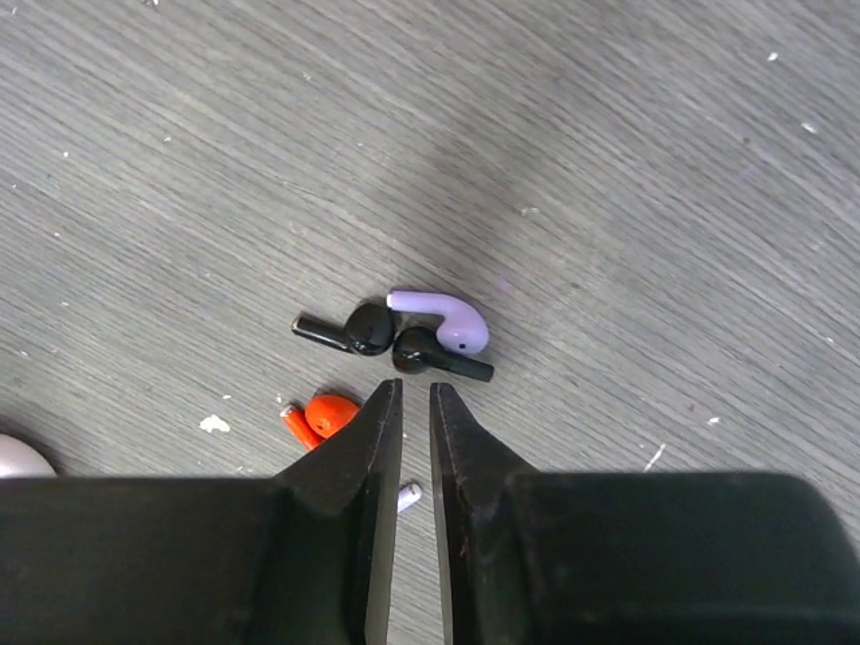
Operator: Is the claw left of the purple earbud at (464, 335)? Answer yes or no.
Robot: Yes.
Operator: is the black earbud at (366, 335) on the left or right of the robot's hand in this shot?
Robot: Left.
